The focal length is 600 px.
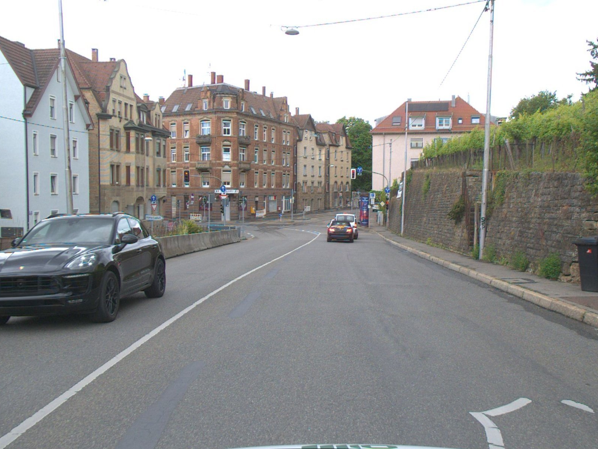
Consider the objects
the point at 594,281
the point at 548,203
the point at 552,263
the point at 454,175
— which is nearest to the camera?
the point at 594,281

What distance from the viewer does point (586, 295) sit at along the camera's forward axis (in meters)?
11.6

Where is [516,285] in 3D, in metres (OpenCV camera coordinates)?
(4.89, 1.30, 13.43)

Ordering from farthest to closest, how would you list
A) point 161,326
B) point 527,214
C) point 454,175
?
point 454,175, point 527,214, point 161,326

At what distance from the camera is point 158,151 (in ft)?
231

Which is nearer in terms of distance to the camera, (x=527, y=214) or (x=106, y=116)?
(x=527, y=214)

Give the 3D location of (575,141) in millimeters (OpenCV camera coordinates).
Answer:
(6834, -1944, 14729)

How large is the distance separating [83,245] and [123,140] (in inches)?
2118

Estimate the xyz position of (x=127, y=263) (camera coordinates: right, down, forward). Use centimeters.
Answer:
(-284, 61, 1010)

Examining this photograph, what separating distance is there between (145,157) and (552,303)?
193 feet

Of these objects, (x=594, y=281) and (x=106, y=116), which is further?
(x=106, y=116)

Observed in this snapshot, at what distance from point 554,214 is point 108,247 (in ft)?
36.4

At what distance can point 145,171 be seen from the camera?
65247 mm

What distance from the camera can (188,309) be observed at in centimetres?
1020

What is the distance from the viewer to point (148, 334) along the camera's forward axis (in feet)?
26.6

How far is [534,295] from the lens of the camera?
1207cm

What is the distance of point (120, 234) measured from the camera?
1131cm

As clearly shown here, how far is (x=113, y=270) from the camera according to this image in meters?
9.23

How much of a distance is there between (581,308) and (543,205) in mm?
6693

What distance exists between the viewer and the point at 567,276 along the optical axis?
547 inches

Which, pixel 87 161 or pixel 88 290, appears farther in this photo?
pixel 87 161

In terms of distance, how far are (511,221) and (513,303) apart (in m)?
7.43

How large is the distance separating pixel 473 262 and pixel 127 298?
1292 centimetres
